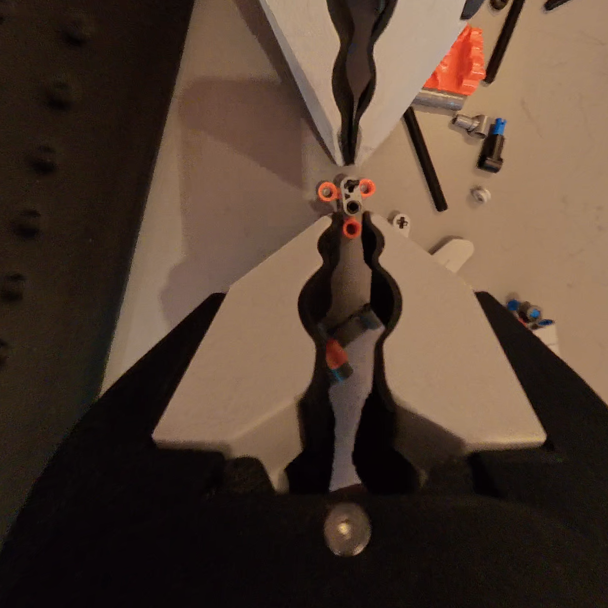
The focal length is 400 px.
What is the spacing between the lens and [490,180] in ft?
0.55

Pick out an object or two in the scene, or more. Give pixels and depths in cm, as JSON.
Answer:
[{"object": "black-and-blue pin", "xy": [493, 142], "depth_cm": 15.8}, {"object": "black axle", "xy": [424, 158], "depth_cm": 15.9}]

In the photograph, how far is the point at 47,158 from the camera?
0.14 meters

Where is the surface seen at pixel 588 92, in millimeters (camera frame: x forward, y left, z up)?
(162, -136, 102)

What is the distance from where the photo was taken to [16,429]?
15.0 cm

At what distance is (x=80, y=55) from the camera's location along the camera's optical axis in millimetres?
134

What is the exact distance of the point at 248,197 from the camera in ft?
0.53

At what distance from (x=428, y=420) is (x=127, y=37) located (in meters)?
0.15

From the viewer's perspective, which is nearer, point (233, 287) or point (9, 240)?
point (233, 287)

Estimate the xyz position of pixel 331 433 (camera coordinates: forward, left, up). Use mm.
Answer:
(176, -14, -53)

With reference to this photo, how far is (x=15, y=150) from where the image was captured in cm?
13.7

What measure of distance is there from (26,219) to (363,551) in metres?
0.14

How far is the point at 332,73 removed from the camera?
11.7 centimetres

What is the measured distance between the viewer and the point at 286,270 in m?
0.10

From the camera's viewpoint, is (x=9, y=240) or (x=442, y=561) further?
(x=9, y=240)

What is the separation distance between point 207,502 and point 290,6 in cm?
12.1
